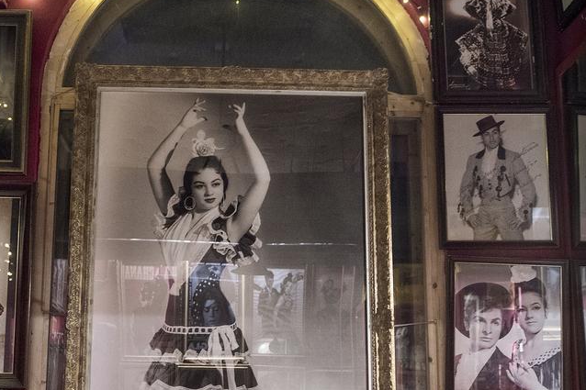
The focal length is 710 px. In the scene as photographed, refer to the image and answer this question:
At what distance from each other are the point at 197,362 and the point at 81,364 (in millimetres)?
510

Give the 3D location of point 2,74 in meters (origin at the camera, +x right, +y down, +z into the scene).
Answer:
(-1.35, -0.56, 3.27)

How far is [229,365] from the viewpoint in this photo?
3.08 m

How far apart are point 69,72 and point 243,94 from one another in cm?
85

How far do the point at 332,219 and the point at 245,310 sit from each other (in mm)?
577

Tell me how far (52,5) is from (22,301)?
1440mm

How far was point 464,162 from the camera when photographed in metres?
3.34

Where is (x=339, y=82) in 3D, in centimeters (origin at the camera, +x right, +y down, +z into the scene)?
(22, -53, 342)

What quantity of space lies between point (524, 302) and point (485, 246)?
30 cm

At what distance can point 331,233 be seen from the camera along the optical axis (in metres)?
3.25

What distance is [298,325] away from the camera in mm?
3144

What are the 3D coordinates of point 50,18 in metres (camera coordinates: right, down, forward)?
(-1.17, -0.85, 3.44)

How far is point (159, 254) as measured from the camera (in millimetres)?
3168

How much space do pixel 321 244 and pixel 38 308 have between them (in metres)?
1.31

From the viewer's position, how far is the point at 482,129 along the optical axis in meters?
3.39

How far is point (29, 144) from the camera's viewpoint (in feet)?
10.6

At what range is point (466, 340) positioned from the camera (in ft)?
10.4

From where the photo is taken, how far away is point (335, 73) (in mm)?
3410
